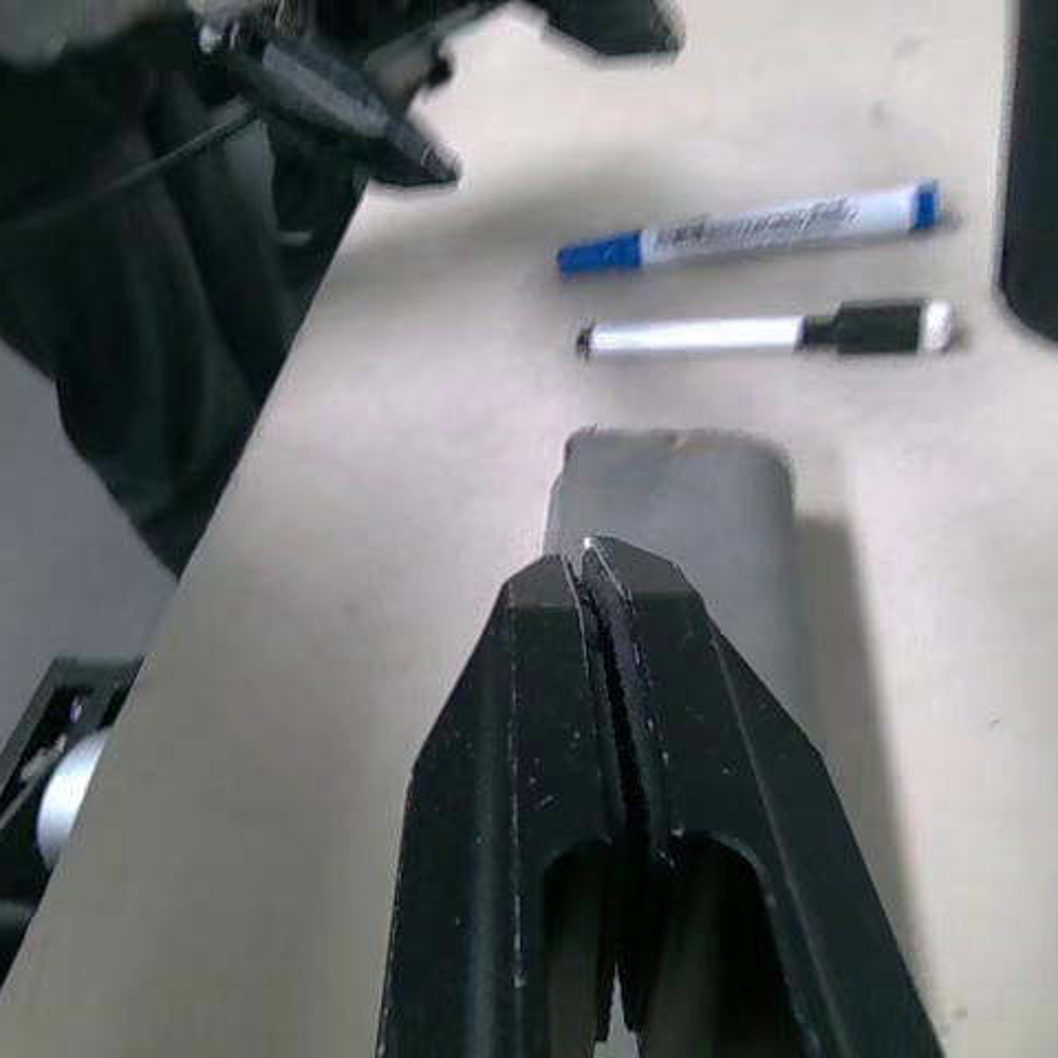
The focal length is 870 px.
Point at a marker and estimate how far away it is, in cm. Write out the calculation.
Location: (845, 219)
Edges: (557, 262), (937, 205)
Span in pixels = sqrt((937 - 557)^2 + (262 - 205)^2) = 384 px
True span ≈ 12.7 cm
Distance from the camera = focal length * true span / span in pixels = 870 * 12.7 / 384 = 28.8 cm
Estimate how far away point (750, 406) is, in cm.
25.4
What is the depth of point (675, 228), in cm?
30.9
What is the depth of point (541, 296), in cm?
32.1
